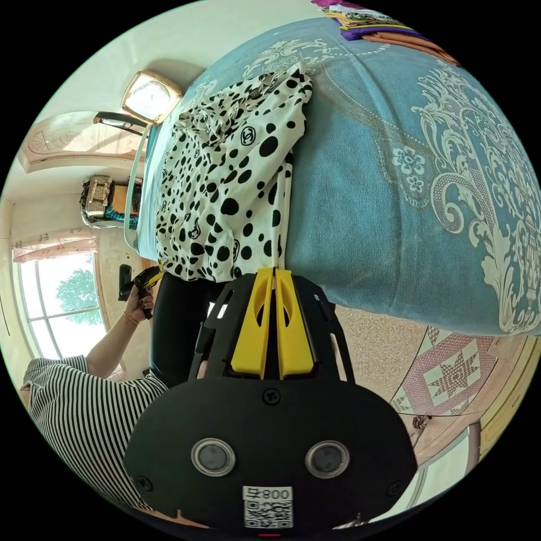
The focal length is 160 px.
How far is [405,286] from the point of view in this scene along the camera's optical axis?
0.350 feet

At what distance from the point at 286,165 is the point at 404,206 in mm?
131

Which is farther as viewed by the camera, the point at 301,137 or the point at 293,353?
the point at 301,137

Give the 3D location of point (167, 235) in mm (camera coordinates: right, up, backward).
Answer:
(-260, 100, -343)

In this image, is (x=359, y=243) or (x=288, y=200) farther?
(x=288, y=200)

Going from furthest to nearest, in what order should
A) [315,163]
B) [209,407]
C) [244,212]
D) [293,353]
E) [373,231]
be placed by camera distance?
[244,212] > [315,163] > [373,231] > [293,353] > [209,407]

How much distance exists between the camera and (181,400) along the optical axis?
1.56 inches

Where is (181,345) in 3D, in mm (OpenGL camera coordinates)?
(-207, -163, -313)

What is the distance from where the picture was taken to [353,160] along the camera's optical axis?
4.81 inches

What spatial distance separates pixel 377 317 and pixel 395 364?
0.24 m

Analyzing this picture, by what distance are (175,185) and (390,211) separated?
0.46 m

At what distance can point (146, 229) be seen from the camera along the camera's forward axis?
21.60 inches

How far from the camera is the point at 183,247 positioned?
0.29 metres

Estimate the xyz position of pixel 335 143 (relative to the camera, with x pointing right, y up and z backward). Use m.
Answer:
(0.072, 0.144, -0.129)

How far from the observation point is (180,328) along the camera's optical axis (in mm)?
318

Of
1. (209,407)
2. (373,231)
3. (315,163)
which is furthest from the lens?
(315,163)

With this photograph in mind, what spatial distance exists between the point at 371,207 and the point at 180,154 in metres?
0.48

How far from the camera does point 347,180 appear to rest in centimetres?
12.9

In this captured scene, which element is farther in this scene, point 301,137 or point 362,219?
point 301,137

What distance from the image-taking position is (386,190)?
0.11 metres

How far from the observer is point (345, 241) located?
0.449ft

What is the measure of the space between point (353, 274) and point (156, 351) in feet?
1.44
